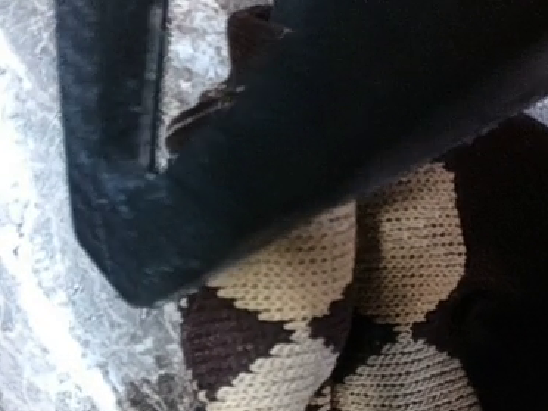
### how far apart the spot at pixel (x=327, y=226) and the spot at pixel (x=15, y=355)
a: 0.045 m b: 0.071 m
b: 0.071 m

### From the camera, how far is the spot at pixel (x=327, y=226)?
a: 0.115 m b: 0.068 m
b: 0.068 m

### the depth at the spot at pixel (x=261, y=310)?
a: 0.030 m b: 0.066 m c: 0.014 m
b: 0.066 m

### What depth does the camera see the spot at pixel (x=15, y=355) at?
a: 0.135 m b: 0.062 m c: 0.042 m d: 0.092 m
d: 0.092 m

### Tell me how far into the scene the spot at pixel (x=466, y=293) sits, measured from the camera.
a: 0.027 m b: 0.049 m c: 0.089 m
c: 0.089 m

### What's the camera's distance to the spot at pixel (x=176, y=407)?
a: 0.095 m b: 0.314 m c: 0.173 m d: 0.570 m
a: 0.095 m

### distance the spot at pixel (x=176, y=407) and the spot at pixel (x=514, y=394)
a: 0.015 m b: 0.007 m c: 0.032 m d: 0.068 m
d: 0.068 m

